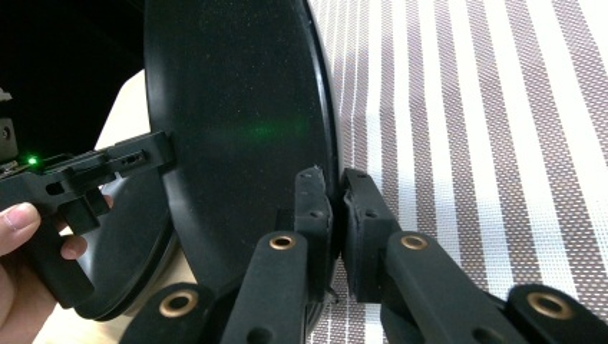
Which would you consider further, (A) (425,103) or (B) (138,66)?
(B) (138,66)

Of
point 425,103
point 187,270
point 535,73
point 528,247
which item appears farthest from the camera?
point 187,270

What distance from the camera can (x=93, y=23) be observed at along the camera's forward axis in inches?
62.86

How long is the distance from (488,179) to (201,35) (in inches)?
7.51

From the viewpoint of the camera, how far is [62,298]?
234mm

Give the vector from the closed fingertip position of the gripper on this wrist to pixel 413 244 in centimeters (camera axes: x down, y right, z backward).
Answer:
(1.0, 1.6, 4.2)

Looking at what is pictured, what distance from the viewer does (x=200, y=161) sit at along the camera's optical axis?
0.717 ft

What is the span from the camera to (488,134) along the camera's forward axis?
0.609 ft

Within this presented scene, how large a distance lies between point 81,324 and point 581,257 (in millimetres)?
517

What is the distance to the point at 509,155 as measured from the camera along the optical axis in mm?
174

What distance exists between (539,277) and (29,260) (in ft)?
1.048

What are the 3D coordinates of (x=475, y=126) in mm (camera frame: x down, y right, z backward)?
(-28, 106, -192)

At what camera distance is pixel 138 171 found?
0.746ft

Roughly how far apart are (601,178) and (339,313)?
0.508 feet

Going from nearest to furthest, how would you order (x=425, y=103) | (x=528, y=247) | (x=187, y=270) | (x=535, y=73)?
(x=528, y=247) → (x=535, y=73) → (x=425, y=103) → (x=187, y=270)

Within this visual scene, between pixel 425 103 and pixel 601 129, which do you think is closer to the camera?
pixel 601 129

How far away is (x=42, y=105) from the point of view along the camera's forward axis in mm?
1353

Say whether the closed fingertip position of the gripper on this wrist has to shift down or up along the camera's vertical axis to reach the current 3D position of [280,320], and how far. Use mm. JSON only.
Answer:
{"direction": "down", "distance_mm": 17}

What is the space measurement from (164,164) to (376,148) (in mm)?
163

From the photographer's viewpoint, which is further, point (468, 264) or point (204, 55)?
point (204, 55)

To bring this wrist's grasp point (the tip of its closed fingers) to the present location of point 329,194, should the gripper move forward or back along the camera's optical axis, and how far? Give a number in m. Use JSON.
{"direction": "back", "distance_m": 0.021}

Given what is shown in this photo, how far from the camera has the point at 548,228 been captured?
151 mm

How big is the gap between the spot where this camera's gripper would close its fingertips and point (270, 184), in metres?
0.059

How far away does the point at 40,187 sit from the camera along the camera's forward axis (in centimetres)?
18.8

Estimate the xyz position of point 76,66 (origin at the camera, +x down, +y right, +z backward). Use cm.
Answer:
(-50.8, -109.6, -149.5)

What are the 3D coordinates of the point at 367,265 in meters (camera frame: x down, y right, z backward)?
(0.023, 0.016, -0.077)
